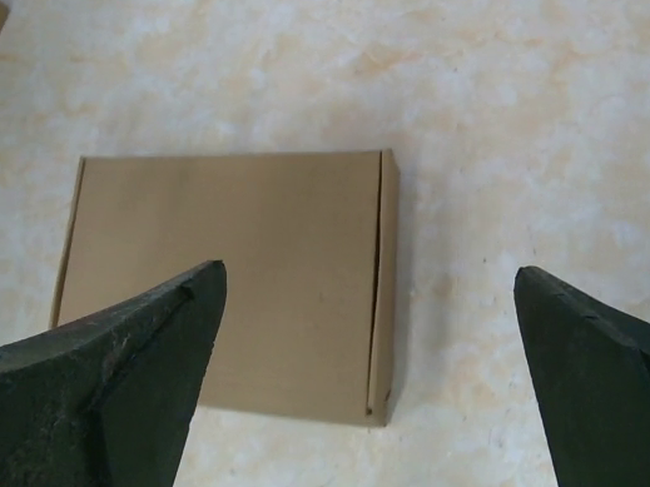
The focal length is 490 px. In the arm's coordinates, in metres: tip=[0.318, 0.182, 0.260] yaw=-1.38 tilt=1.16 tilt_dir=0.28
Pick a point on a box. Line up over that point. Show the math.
Box: pixel (299, 224)
Going straight down, the gripper lands at: (432, 327)
Offset right in the picture: about -0.087 m
Offset up in the picture: about 0.069 m
Picture right, in the arm's axes = (cos(yaw), sin(yaw)) = (cos(-1.38), sin(-1.38)) = (0.190, -0.982)
Picture up, in the arm's axes = (-sin(yaw), cos(yaw)) = (0.982, 0.190)
Move = offset right * picture right + offset up * picture up = -0.087 * (0.190, -0.982) + 0.069 * (0.982, 0.190) = (0.051, 0.099) m
Goal = tip + move = (0.318, 0.182) + (0.051, 0.099) = (0.369, 0.281) m
Distance to move = sqrt(0.051^2 + 0.099^2) = 0.111 m
Lined up already (within 0.02 m)? 0.111 >= 0.02, so no
